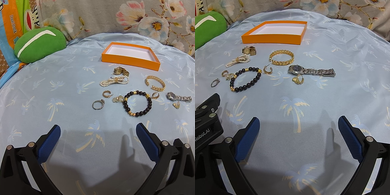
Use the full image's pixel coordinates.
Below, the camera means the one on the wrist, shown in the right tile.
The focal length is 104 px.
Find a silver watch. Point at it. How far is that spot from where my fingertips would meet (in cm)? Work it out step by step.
Where the fingertips would meet: pixel (300, 118), depth: about 12.9 cm
Silver watch: pixel (311, 70), depth: about 19.8 cm
Forward = object depth - fingertip depth = 19.8 - 12.9 = 6.9 cm
Right of the fingertips: about 2.2 cm
Down from the fingertips: about -7.4 cm
Distance = sqrt(forward^2 + right^2 + down^2) = sqrt(6.9^2 + 2.2^2 + (-7.4)^2) = 10.4 cm
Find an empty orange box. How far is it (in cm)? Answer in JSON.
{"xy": [271, 39], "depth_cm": 28.2}
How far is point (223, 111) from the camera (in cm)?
13.2
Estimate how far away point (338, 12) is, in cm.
45.3
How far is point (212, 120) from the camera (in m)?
0.064
